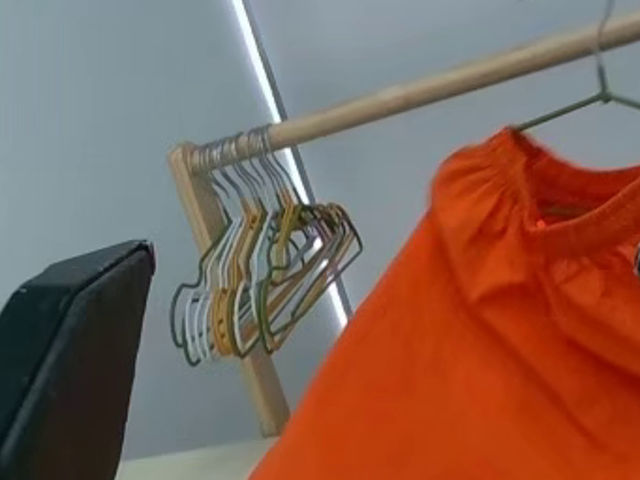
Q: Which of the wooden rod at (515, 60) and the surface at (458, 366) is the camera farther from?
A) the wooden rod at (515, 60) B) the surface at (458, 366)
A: A
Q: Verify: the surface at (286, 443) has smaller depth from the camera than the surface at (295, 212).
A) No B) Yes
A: B
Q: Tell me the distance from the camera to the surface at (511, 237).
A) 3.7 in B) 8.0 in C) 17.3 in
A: C
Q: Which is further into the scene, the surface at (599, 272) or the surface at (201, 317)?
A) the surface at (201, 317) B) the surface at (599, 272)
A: A
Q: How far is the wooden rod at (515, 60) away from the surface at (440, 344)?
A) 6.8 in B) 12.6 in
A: B
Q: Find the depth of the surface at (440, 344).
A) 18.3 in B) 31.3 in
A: A
